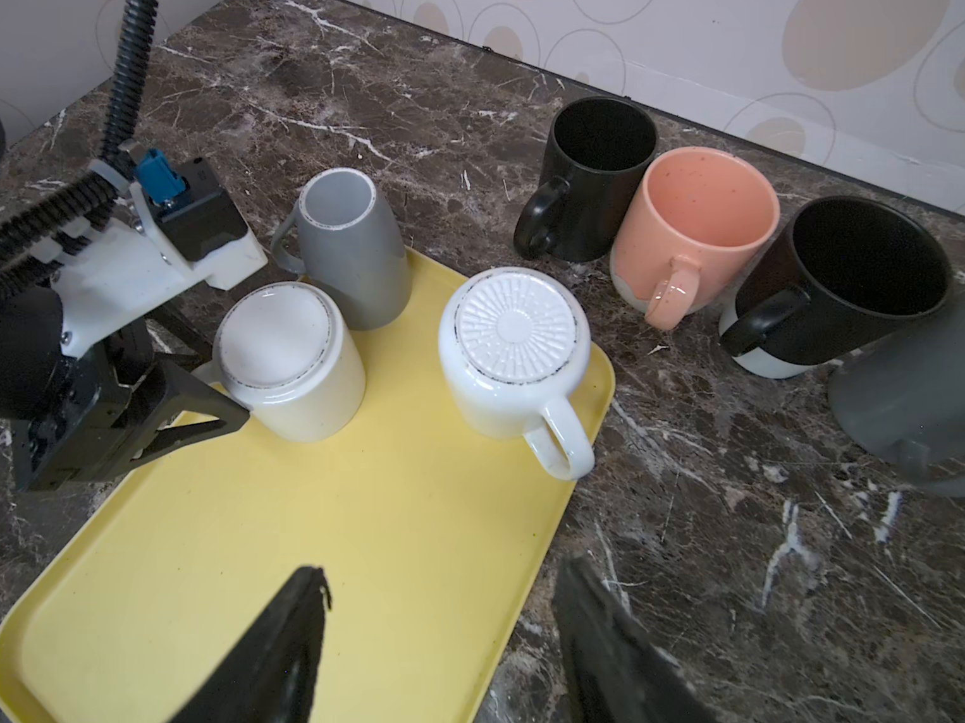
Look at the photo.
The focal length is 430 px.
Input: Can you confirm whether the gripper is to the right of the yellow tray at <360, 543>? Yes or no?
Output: Yes.
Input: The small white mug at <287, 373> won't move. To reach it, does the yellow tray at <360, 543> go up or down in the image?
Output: Up.
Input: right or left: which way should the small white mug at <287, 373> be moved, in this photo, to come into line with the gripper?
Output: Right.
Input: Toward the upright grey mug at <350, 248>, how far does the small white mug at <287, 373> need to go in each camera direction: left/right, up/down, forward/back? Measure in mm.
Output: 33 mm to the right, 76 mm up, 26 mm forward.
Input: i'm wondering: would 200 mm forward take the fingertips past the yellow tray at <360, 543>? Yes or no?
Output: Yes.
